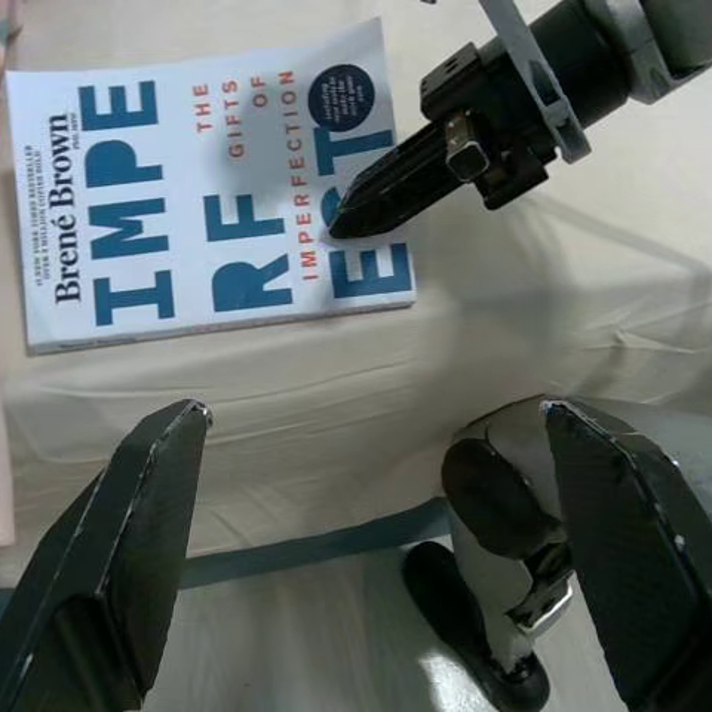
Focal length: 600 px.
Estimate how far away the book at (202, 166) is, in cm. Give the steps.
Physical size ≈ 15.1 cm
Endpoints: (189, 61), (223, 326)
Size in the image = √((223 − 189)² + (326 − 61)²) = 267 px
Depth = focal length × physical size / size in the image = 600 × 15.1 / 267 = 33.9 cm
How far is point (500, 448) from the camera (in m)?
0.374
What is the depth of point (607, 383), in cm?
37.9
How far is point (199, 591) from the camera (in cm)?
65.6
